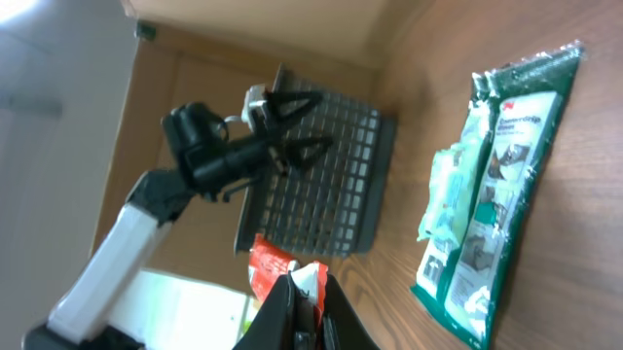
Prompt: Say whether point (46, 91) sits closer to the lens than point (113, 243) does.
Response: No.

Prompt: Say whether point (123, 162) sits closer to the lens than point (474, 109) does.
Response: No.

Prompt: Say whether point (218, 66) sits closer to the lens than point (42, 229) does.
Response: Yes.

